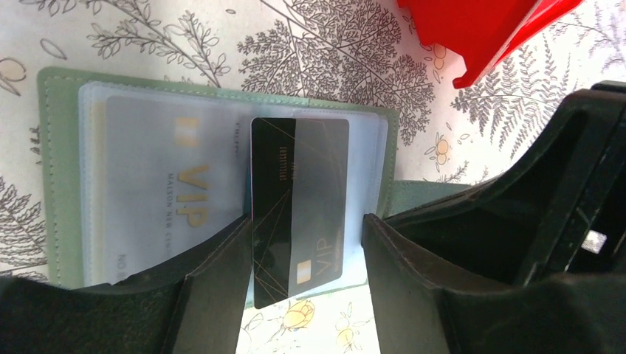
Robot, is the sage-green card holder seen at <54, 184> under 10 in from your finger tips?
Yes
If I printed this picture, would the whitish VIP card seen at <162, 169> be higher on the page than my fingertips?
Yes
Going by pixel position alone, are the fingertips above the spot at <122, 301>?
Yes
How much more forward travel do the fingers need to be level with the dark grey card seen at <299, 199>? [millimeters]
Roughly 9 mm
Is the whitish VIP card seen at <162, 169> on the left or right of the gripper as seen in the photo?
Left
